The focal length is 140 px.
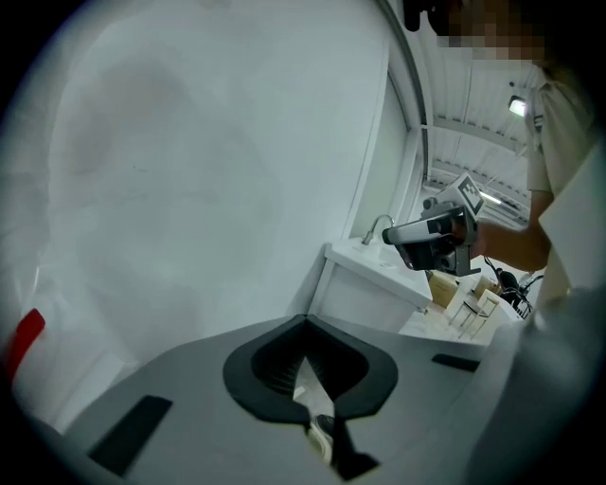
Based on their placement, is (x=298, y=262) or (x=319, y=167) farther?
(x=298, y=262)

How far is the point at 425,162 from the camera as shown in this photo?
8.539ft

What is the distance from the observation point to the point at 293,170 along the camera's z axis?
42.5cm

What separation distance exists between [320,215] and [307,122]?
358mm

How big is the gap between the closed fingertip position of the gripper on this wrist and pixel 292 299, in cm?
64.5

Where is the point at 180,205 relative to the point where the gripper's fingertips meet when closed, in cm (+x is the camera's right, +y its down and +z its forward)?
(-27.5, -13.5, 14.3)

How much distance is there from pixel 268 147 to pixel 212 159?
15.2 centimetres

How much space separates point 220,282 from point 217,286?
0.015 m

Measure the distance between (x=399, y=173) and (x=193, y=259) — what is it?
2.612 m

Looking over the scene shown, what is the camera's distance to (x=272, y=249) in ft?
1.607

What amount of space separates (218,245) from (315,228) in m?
0.395

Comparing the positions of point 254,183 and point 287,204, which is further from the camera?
point 287,204

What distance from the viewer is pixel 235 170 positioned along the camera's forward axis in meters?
0.312

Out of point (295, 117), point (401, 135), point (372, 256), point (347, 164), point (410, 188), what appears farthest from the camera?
point (410, 188)

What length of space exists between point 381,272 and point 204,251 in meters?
0.632

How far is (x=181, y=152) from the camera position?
0.213 metres

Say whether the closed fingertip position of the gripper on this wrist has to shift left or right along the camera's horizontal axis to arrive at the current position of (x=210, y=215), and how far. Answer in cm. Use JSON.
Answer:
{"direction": "left", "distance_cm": 23.0}

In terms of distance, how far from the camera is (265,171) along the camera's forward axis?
368 mm

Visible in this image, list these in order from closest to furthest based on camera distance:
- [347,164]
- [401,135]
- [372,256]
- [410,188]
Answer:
[347,164]
[372,256]
[401,135]
[410,188]

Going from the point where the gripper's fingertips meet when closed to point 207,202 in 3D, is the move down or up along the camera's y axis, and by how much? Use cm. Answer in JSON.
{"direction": "up", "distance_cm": 14.8}

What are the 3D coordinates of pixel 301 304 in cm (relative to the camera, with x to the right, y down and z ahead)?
(-0.4, 36.5, 79.4)

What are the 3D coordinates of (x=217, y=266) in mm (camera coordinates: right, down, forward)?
(-241, 70, 368)

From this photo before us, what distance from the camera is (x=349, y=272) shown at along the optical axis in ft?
2.171

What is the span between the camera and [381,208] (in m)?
1.697

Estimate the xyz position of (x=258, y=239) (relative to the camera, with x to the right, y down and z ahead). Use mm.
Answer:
(-136, -9, 438)

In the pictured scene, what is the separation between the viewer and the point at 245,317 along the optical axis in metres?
0.520
